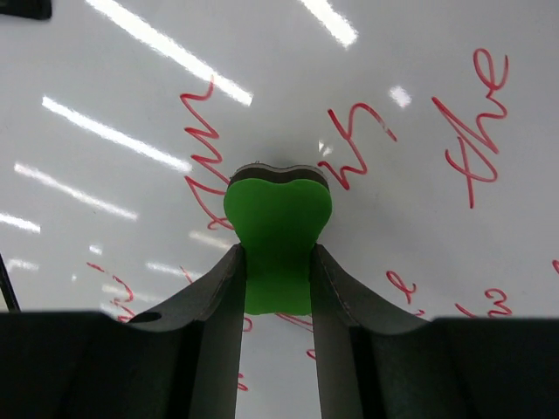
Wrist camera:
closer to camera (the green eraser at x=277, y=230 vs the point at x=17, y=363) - The point at x=17, y=363.
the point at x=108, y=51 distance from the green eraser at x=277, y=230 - 4.4in.
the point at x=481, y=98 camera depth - 6.3in.
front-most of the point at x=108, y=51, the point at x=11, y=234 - The point at x=108, y=51.
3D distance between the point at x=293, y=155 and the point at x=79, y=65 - 4.2in.
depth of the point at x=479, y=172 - 6.8in.
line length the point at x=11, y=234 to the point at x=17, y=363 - 7.3in.
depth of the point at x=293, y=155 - 6.8in.
